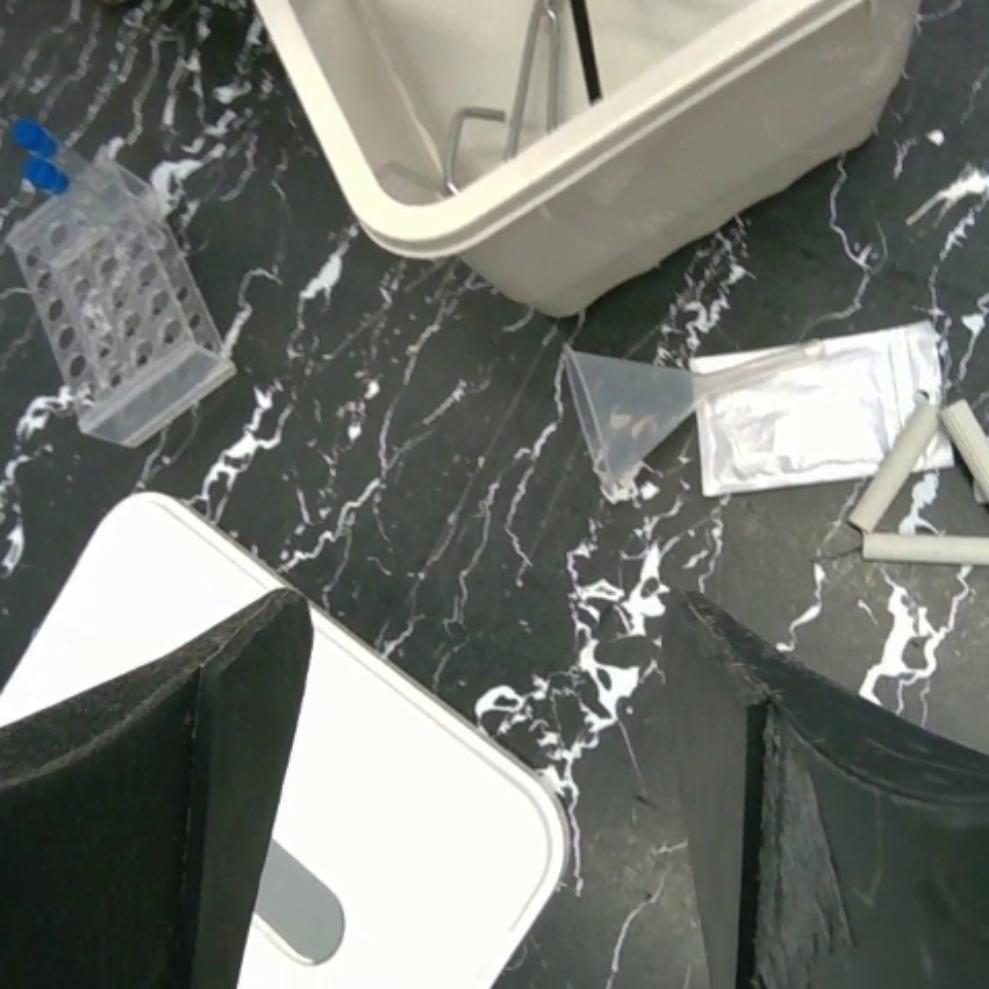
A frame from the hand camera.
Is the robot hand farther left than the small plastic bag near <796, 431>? yes
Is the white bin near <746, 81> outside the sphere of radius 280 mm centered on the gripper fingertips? no
